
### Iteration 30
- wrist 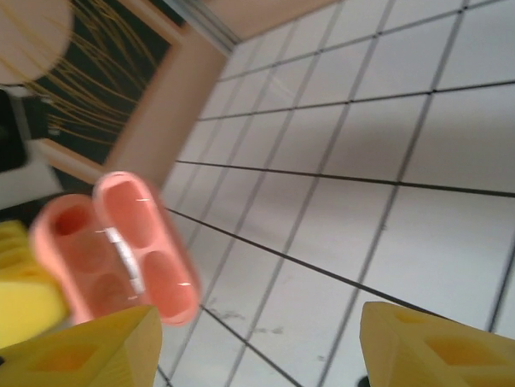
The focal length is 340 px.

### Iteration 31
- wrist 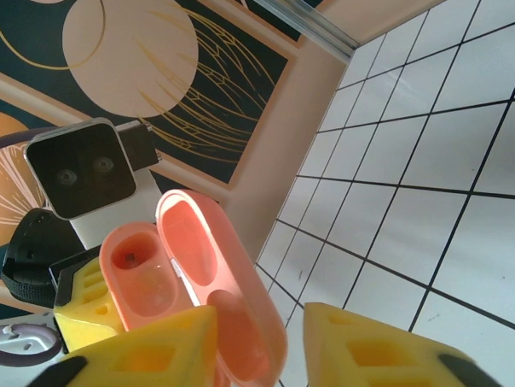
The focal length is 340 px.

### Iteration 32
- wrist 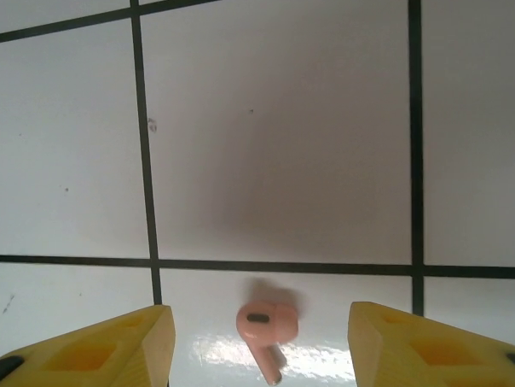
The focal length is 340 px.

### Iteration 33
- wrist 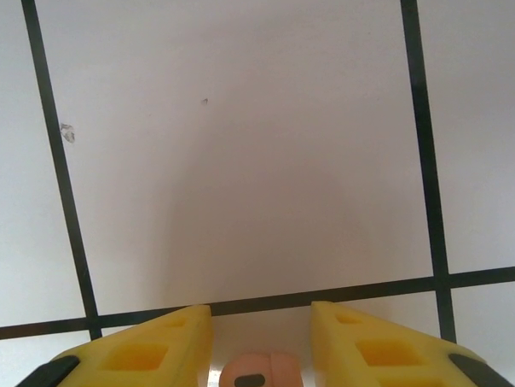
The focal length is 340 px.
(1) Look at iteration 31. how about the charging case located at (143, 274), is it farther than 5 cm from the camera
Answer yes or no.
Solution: Yes
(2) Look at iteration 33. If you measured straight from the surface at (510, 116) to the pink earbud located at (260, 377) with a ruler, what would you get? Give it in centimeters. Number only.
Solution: 9.1
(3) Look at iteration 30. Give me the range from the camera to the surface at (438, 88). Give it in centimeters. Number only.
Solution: 32.7
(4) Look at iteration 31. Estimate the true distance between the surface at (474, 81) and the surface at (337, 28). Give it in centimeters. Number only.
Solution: 43.8
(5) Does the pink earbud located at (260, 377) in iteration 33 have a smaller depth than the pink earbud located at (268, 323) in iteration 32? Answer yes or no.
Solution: Yes
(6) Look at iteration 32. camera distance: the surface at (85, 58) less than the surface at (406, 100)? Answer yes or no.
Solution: No
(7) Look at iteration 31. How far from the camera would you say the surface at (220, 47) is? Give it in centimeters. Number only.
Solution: 70.8
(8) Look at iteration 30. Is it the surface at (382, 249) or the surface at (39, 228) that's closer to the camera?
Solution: surface at (39, 228)
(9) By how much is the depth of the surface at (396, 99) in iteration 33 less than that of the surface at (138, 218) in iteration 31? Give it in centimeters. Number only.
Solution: 9.7
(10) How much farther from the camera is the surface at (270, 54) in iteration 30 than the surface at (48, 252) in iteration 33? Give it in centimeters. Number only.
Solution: 52.3
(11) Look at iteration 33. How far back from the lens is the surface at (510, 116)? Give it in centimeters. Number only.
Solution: 8.5
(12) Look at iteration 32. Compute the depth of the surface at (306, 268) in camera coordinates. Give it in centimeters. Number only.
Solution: 12.3
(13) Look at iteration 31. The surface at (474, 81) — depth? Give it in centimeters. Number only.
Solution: 38.3
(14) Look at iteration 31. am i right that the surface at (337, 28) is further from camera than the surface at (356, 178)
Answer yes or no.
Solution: Yes
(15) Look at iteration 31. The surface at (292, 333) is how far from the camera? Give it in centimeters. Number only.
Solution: 48.2
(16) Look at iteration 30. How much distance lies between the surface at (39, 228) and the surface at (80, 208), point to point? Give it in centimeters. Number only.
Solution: 1.5
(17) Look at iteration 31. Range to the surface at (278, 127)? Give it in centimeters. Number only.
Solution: 75.8
